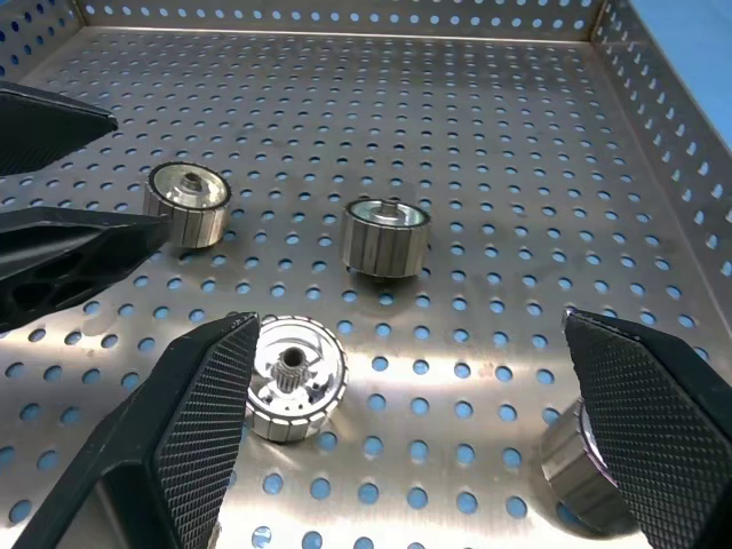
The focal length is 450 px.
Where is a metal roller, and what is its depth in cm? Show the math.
Position in the image: (184, 191)
Edges: (146, 198), (227, 211)
Size in the image = √((227 - 146)² + (211 - 198)²) = 82 px
True size ≈ 3.5 cm
Distance from the camera = focal length × true size / size in the image = 450 × 3.5 / 82 = 19.2 cm
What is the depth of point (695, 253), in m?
0.22
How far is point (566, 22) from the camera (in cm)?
35.3
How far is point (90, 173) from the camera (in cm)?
25.6
